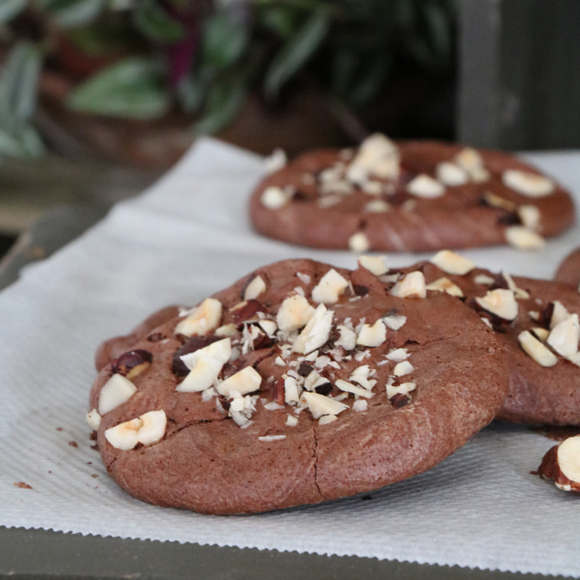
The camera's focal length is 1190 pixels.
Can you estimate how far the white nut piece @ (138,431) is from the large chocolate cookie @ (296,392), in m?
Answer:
Approximately 0.036 m
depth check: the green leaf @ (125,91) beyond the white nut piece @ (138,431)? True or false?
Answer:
True
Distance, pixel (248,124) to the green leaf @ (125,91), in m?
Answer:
Approximately 0.068 m
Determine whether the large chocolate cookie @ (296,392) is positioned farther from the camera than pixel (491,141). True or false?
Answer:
False
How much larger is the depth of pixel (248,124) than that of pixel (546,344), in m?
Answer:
Approximately 0.331 m
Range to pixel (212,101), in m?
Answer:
Approximately 0.591 m
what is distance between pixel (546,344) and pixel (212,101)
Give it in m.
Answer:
Approximately 0.340 m
